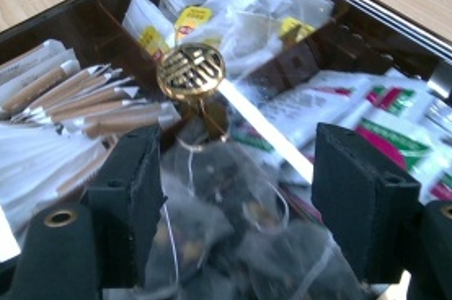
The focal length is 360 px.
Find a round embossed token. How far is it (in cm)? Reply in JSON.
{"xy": [190, 72], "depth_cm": 16.7}
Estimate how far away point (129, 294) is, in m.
0.147
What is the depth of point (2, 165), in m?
0.184
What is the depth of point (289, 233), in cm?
15.1
